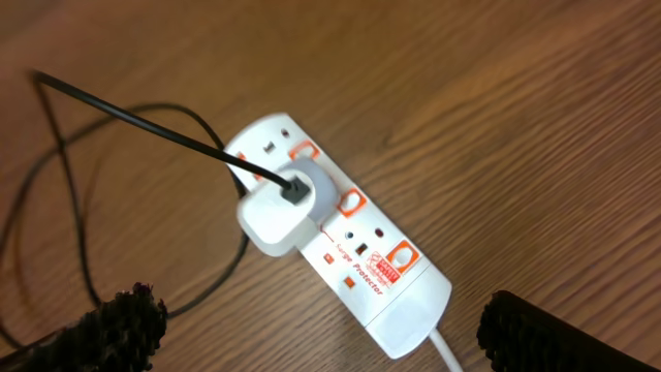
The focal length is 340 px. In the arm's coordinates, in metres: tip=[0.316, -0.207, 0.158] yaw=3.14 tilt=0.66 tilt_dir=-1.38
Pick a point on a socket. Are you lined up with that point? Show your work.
Socket: at (384, 278)
Going straight down, the gripper lands at: (358, 278)
Offset right in the image ≈ 0.019 m
Offset up in the image ≈ 0.000 m
Image right, in the arm's axes = (cos(yaw), sin(yaw)) = (cos(3.14), sin(3.14)) = (-1.000, 0.002)
Image up, in the arm's axes = (-sin(yaw), cos(yaw)) = (-0.002, -1.000)
Move = offset right × image right + offset up × image up = 0.019 × (-1.000, 0.002) + 0.000 × (-0.002, -1.000) = (-0.019, 0.000) m
Target = tip + move = (0.316, -0.207) + (-0.019, 0.000) = (0.297, -0.207) m
Length of the move = √((-0.019)² + 0.000²) = 0.019 m
Lined up (within 0.02 m)? 0.019 < 0.02, so yes
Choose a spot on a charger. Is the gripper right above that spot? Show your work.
Charger: at (145, 123)
Going straight down, the gripper lands at: (358, 278)
Offset right in the image ≈ -0.090 m
Offset up in the image ≈ 0.074 m
Image right, in the arm's axes = (cos(yaw), sin(yaw)) = (cos(3.14), sin(3.14)) = (-1.000, 0.002)
Image up, in the arm's axes = (-sin(yaw), cos(yaw)) = (-0.002, -1.000)
Move = offset right × image right + offset up × image up = -0.090 × (-1.000, 0.002) + 0.074 × (-0.002, -1.000) = (0.090, -0.074) m
Target = tip + move = (0.316, -0.207) + (0.090, -0.074) = (0.406, -0.281) m
Length of the move = √(0.090² + (-0.074)²) = 0.117 m
Lined up (within 0.02 m)? 0.117 ≥ 0.02, so no
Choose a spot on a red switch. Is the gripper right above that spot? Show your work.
Red switch: at (352, 202)
Going straight down, the gripper lands at: (358, 278)
Offset right in the image ≈ -0.003 m
Offset up in the image ≈ 0.055 m
Image right, in the arm's axes = (cos(yaw), sin(yaw)) = (cos(3.14), sin(3.14)) = (-1.000, 0.002)
Image up, in the arm's axes = (-sin(yaw), cos(yaw)) = (-0.002, -1.000)
Move = offset right × image right + offset up × image up = -0.003 × (-1.000, 0.002) + 0.055 × (-0.002, -1.000) = (0.003, -0.055) m
Target = tip + move = (0.316, -0.207) + (0.003, -0.055) = (0.319, -0.262) m
Length of the move = √(0.003² + (-0.055)²) = 0.055 m
Lined up (within 0.02 m)? 0.055 ≥ 0.02, so no
